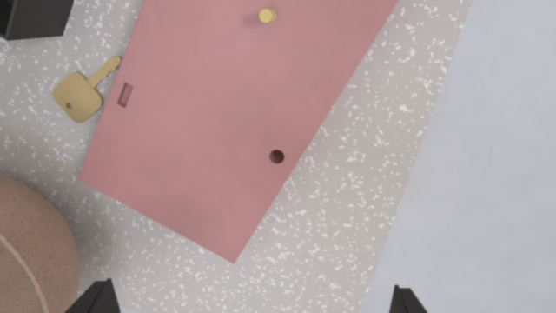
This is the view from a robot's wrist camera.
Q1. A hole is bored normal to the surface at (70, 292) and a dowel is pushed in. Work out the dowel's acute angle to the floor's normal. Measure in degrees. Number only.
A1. 76

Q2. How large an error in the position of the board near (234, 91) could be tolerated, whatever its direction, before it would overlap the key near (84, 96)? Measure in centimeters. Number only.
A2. 0.7

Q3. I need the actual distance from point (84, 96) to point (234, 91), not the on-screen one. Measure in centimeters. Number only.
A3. 10.0

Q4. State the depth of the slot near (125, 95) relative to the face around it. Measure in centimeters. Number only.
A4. 0.4

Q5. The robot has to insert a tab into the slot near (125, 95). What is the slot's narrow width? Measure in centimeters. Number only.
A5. 0.5

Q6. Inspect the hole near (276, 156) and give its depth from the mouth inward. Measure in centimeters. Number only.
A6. 1.6

